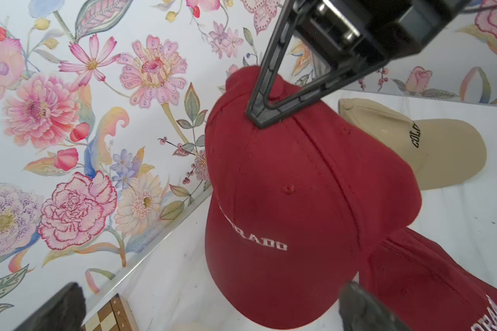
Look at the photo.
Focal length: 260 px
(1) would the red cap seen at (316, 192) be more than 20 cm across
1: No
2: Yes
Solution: 1
